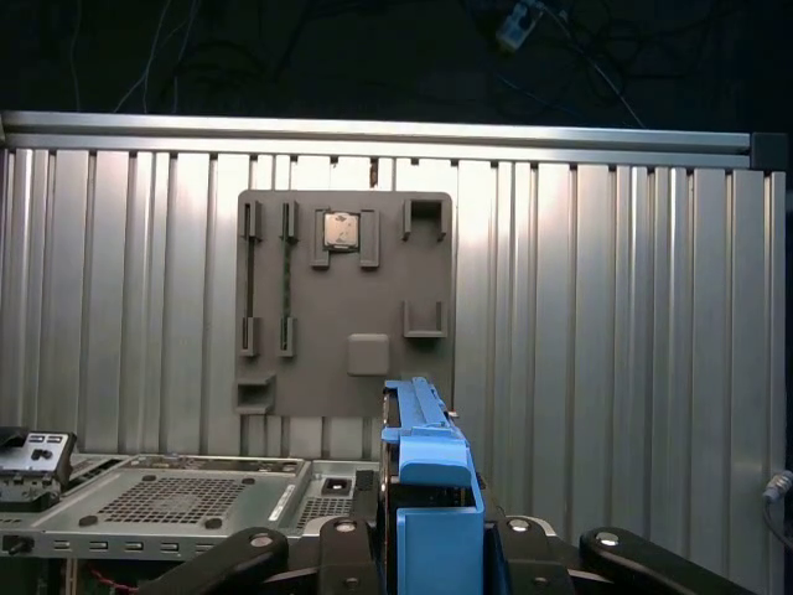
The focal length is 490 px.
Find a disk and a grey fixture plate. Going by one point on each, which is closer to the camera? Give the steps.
Disk: at (428, 462), depth ≈ 11.3 cm
Grey fixture plate: at (324, 336), depth ≈ 47.0 cm
Depths: 11.3 < 47.0
Answer: disk
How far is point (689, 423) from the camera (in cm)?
48.2
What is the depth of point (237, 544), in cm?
9.7
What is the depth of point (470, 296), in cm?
48.3
